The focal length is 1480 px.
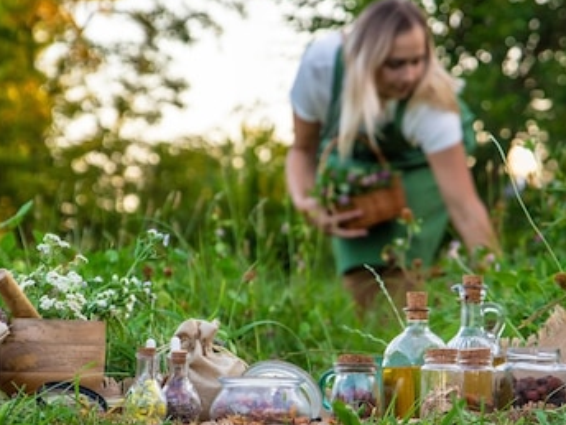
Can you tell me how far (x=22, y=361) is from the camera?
292 centimetres

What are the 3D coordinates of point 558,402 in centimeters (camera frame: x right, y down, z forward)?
(55, 38, 299)

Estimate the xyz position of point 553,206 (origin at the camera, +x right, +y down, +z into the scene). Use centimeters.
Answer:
(94, -2, 514)

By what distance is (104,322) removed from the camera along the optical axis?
3001mm

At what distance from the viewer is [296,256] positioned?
5468 mm

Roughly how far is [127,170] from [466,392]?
993cm

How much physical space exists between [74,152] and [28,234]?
3.32 metres

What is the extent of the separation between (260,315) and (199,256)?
0.99 ft

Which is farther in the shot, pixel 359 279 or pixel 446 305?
pixel 359 279

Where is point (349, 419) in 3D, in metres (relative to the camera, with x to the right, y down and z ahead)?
(0.10, 0.31, 2.27)

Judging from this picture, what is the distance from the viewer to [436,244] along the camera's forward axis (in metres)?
6.21

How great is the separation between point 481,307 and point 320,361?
1139 millimetres

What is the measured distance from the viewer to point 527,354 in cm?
303

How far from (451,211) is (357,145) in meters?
0.46

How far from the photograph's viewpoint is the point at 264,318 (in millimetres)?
4421

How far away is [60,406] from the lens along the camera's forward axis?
2.57 m

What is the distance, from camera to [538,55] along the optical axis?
9.48m

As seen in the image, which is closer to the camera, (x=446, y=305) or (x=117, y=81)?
(x=446, y=305)

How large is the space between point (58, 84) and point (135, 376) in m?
10.3

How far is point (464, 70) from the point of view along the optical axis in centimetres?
895

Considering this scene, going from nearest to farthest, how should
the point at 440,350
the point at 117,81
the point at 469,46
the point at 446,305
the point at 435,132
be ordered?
the point at 440,350 → the point at 446,305 → the point at 435,132 → the point at 469,46 → the point at 117,81

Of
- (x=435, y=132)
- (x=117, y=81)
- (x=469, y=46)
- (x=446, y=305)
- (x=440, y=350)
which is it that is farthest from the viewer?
(x=117, y=81)

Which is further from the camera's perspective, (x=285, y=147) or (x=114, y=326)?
(x=285, y=147)
